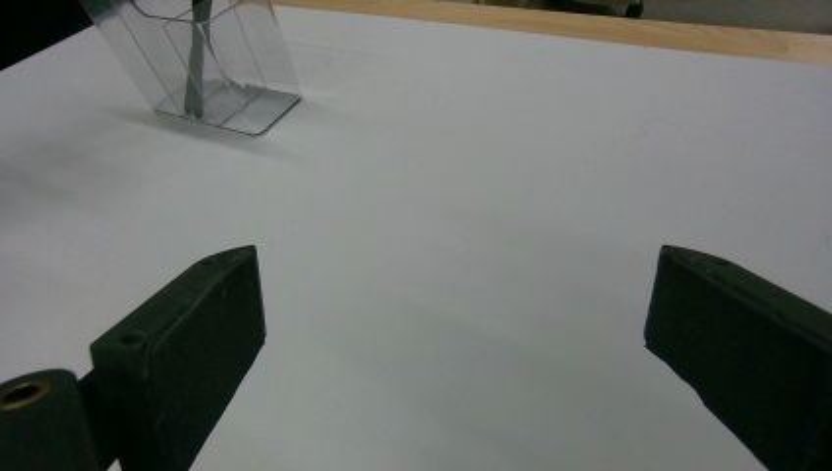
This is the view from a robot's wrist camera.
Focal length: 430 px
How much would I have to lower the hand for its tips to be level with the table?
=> 9.2 cm
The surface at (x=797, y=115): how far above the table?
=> 0.0 cm
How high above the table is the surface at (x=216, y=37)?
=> 7.6 cm
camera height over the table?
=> 18.2 cm
